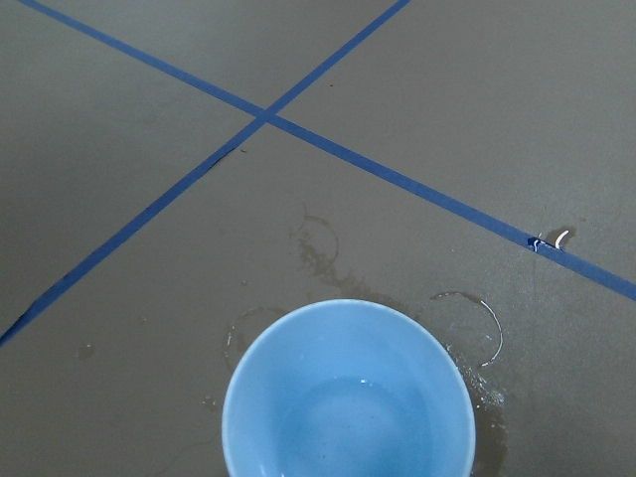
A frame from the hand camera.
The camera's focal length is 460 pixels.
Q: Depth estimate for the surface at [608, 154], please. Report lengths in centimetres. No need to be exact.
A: 30cm
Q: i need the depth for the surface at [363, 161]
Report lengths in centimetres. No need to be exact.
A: 31cm
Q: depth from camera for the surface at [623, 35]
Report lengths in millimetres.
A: 375mm
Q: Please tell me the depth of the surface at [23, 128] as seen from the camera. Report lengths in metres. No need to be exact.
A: 0.36m
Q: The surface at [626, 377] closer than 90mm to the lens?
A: no
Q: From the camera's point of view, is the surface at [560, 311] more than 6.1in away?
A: yes
